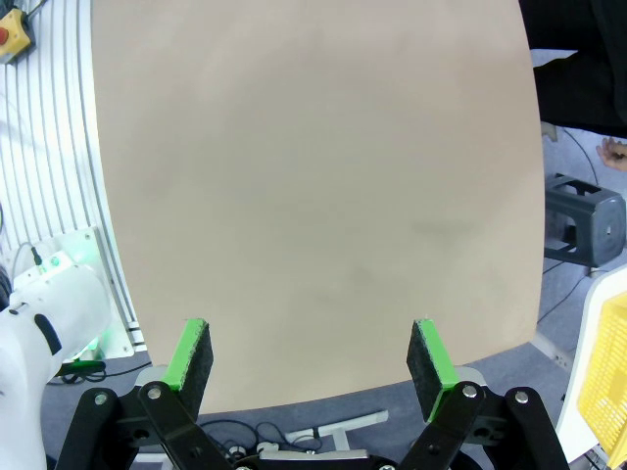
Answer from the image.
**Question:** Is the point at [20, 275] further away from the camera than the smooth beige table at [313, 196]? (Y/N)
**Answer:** Y.

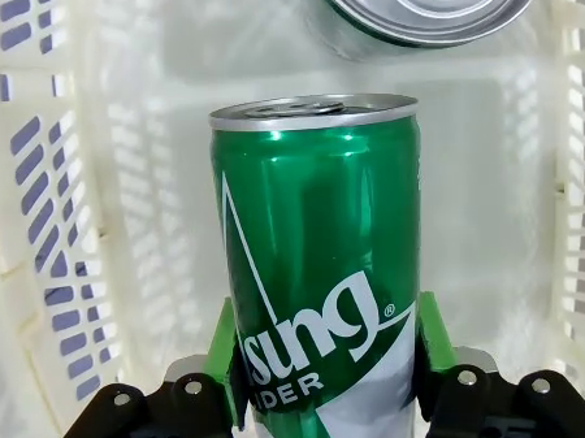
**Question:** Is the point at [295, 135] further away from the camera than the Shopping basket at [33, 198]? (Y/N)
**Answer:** N.

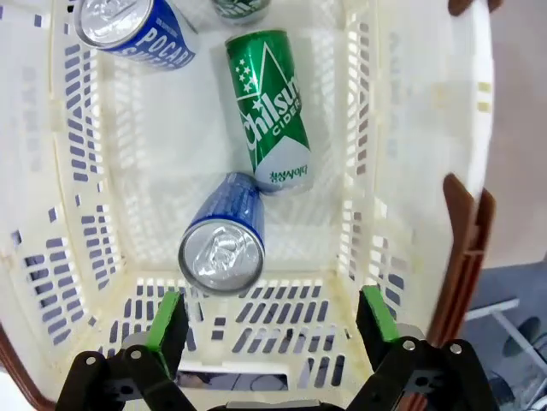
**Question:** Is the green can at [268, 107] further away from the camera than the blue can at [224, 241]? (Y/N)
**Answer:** Y.

